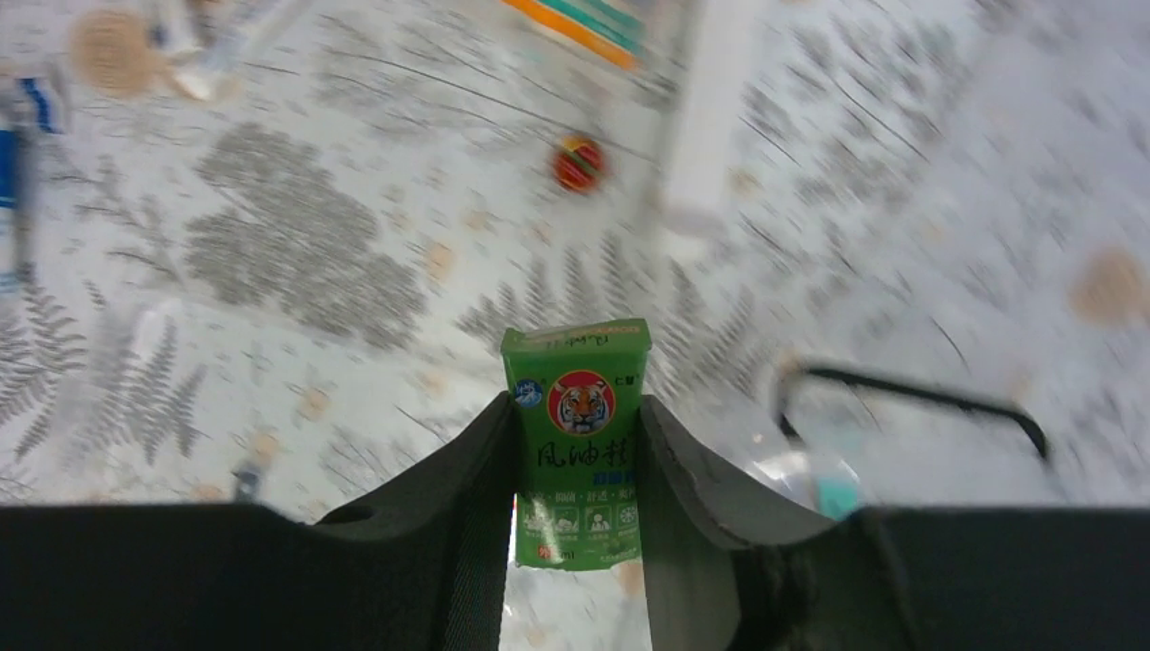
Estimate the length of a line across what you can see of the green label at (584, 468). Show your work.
Physical span ≈ 5.9 cm
Edge pixels: (575, 327), (591, 569)
Span in pixels = √((591 - 575)² + (569 - 327)²) = 243 px
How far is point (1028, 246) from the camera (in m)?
0.29
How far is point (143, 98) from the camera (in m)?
0.28
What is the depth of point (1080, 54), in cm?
28.0
